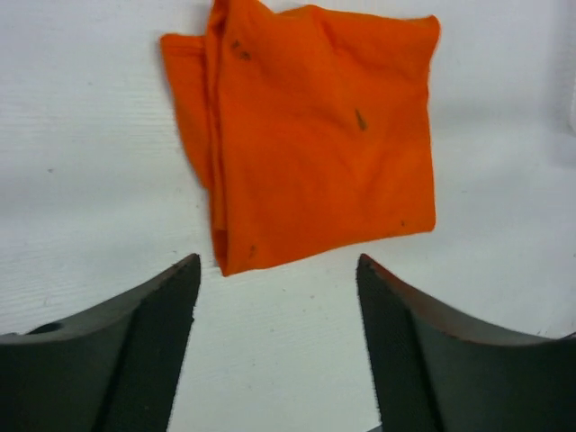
Query: How far is the point at x=412, y=38 from me, looking through this camera?
[A] 309 millimeters
[B] 506 millimeters
[C] 188 millimeters
Result: A
Query: Is the point at x=306, y=314 less than 800 millimeters from the camera?
[A] Yes
[B] No
Result: A
Query: Checking: how far is the point at x=186, y=169 from my camera right now?
[A] 181 millimeters
[B] 273 millimeters
Result: B
